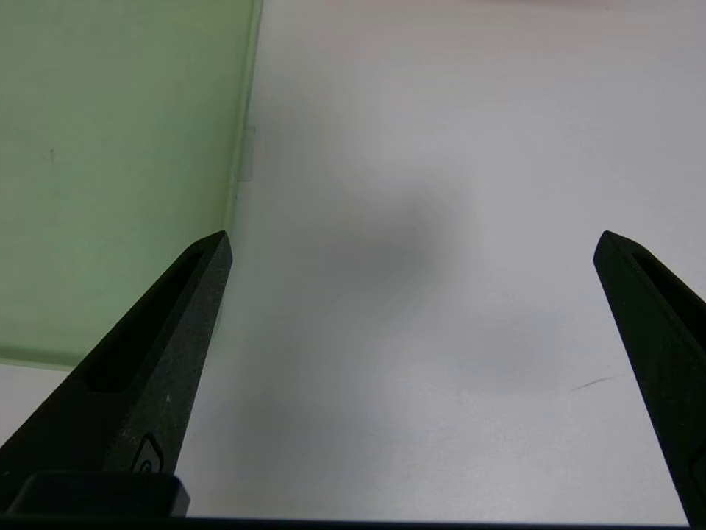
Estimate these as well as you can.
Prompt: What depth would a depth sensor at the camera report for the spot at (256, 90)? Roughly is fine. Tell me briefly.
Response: 11 in, roughly.

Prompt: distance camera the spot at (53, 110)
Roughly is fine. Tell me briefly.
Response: The depth is 11 in.

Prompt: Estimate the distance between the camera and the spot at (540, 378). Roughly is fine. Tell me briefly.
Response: 10 in, roughly.

